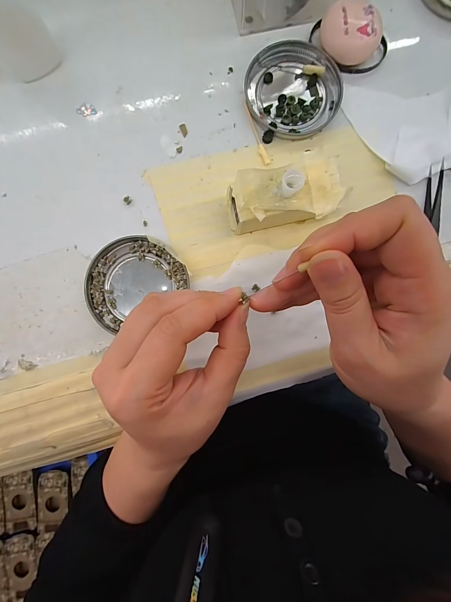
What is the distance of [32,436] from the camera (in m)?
0.218

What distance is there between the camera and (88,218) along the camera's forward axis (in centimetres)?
23.5

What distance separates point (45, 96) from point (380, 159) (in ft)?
0.947

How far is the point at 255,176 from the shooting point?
203mm

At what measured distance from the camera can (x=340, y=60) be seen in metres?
0.235

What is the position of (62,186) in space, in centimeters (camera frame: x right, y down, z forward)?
(-13.5, -9.5, 23.7)

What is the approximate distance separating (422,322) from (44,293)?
0.842 ft

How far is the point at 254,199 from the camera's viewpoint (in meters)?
0.204

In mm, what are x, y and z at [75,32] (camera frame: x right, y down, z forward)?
(-131, -233, 248)

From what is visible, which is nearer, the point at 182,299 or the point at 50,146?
the point at 182,299

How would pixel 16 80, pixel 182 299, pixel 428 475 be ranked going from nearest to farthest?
1. pixel 182 299
2. pixel 428 475
3. pixel 16 80

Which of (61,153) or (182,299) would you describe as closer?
(182,299)

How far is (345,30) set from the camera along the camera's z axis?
0.223 metres

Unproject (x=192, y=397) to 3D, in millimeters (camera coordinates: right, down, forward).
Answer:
(-18, 53, 156)

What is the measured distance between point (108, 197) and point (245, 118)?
0.133 meters

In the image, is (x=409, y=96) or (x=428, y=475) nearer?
(x=428, y=475)

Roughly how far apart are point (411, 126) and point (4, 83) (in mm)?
345

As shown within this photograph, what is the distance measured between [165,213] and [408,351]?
0.640 ft

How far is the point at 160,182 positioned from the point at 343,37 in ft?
0.603

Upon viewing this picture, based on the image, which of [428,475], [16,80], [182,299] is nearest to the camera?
[182,299]

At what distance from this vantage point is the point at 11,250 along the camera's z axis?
0.233m

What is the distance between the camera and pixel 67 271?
233mm

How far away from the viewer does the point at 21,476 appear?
0.485 meters
